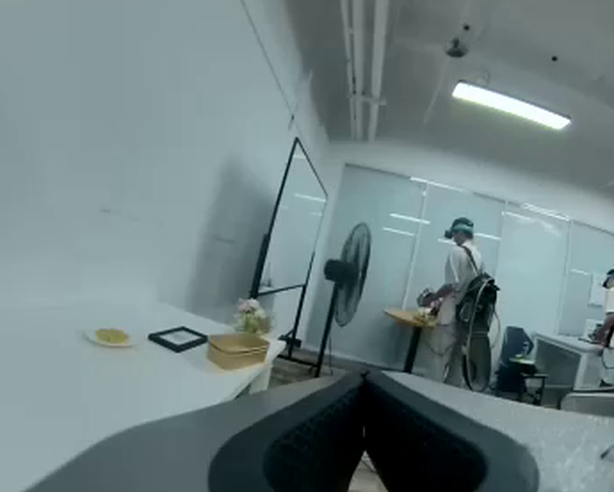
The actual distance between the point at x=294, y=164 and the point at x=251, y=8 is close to 90 cm.
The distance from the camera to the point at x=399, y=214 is 319 cm.
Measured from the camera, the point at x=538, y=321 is 265 cm away.
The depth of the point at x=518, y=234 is 283 cm.
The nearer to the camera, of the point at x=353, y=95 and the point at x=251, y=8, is the point at x=251, y=8.
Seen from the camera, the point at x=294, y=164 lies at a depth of 156 cm.
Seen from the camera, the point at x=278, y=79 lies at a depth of 170 cm.
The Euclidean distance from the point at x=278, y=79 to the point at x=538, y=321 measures 398 cm.
